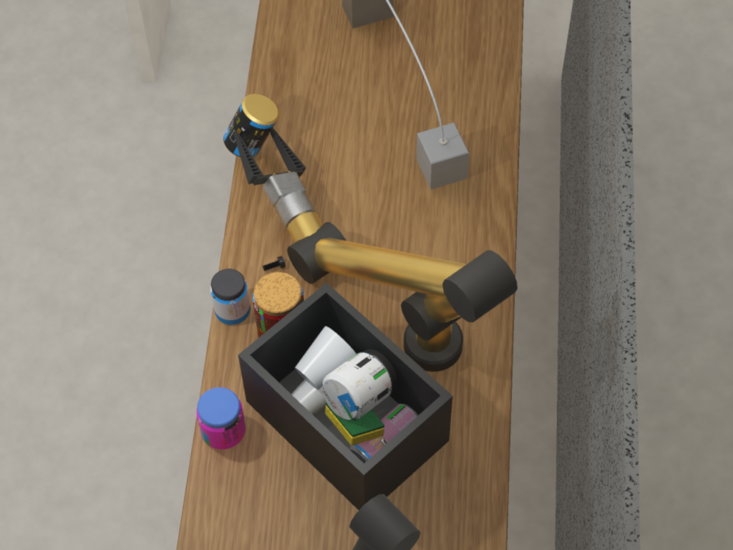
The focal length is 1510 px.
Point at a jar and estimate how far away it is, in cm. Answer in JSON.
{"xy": [220, 418], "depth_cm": 251.1}
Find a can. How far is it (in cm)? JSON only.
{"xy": [252, 124], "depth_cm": 278.7}
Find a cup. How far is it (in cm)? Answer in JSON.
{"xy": [323, 357], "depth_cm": 252.3}
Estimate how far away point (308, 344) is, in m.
2.633
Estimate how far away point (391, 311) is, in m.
2.724
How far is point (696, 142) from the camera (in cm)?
391.1
